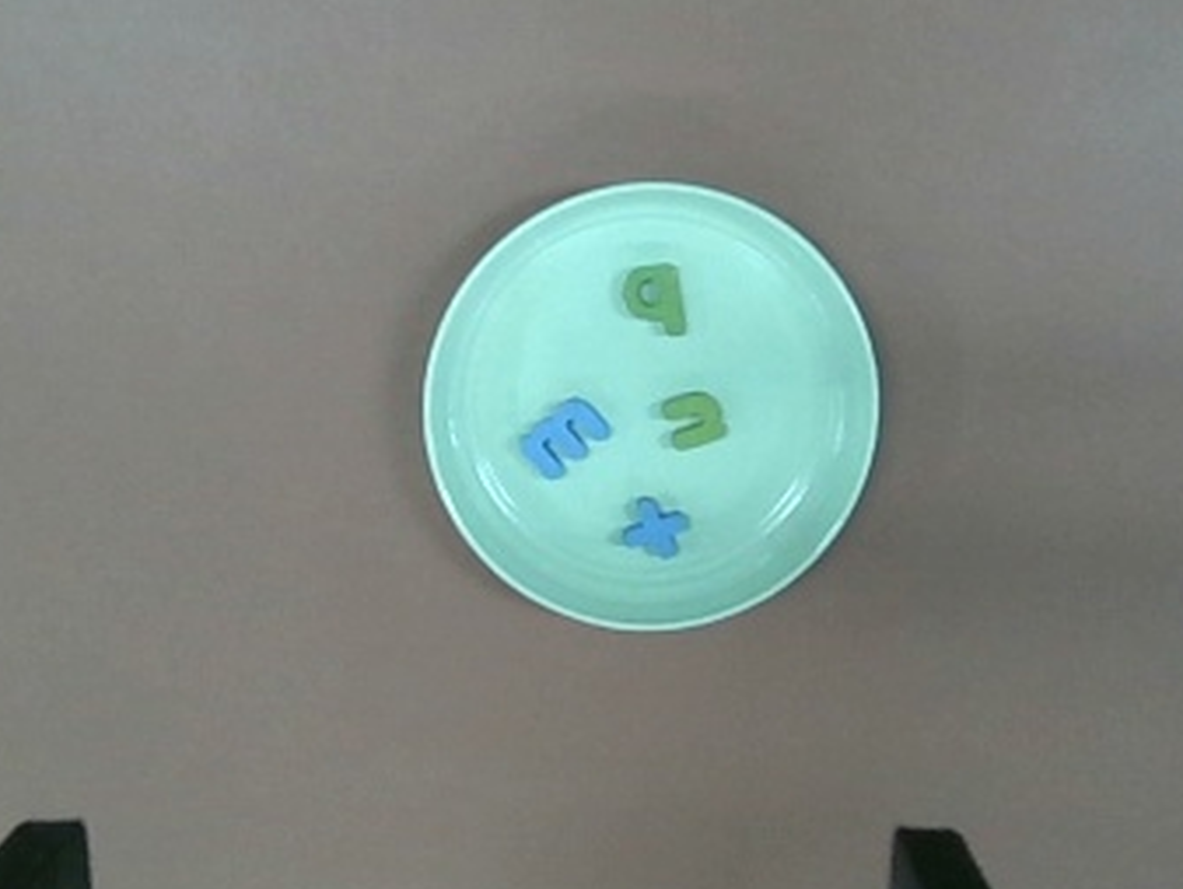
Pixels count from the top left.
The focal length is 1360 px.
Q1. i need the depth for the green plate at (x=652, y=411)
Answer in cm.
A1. It's roughly 61.7 cm from the lens.

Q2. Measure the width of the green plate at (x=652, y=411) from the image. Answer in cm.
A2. About 20.0 cm, judging by the image.

